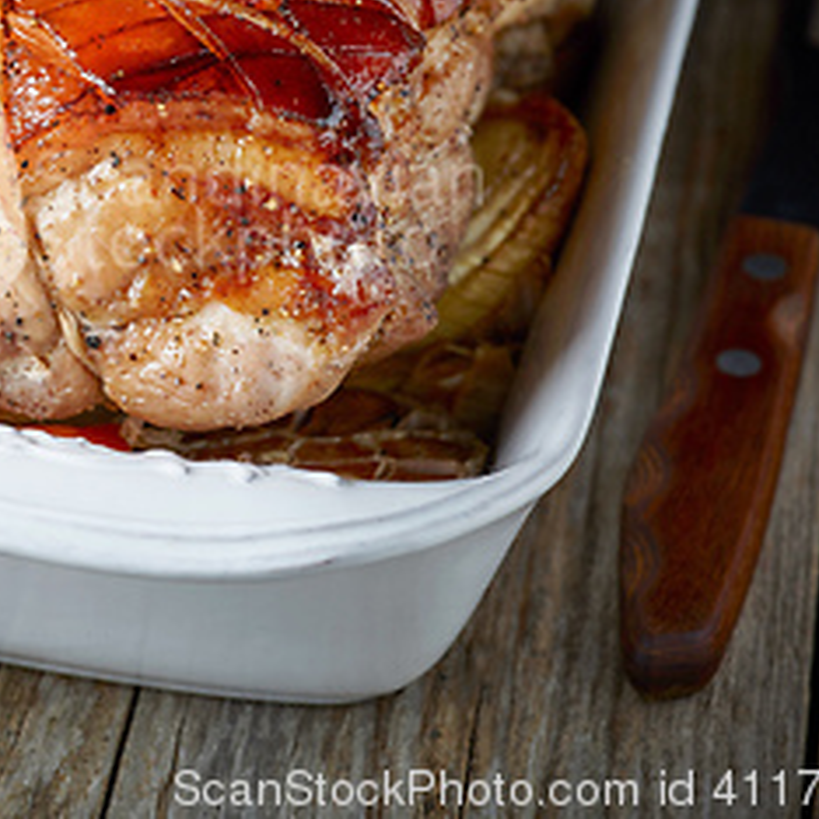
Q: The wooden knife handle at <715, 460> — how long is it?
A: Probably 121 mm.
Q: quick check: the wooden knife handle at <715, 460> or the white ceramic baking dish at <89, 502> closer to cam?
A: The white ceramic baking dish is the nearer one.
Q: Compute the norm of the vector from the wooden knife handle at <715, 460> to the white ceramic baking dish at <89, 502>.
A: Somewhere around 189 mm.
